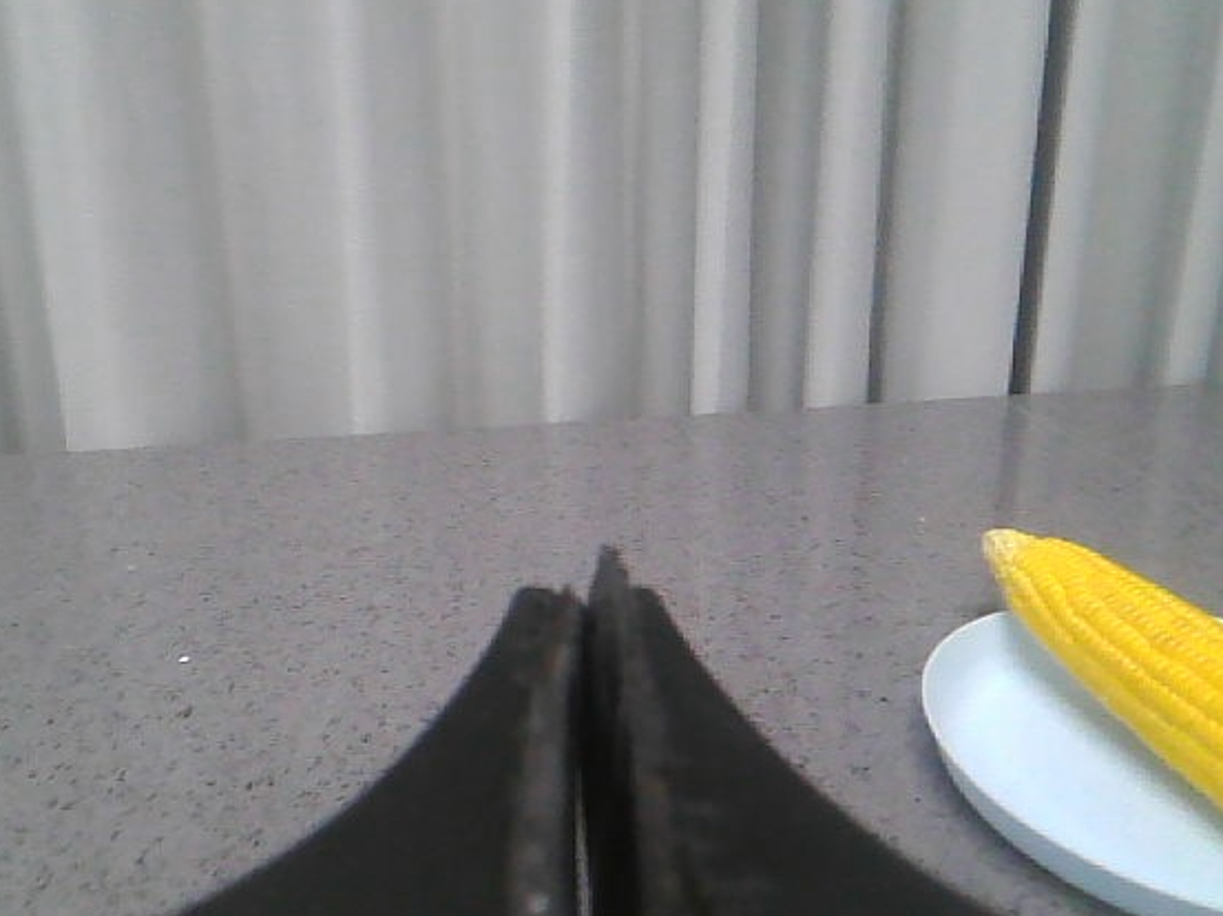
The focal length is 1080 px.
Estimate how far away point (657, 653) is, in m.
0.097
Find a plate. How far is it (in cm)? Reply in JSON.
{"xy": [1033, 755], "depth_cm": 38.9}
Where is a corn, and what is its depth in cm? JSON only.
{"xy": [1166, 653], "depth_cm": 36.9}
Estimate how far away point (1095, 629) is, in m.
0.393
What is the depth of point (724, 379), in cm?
76.7
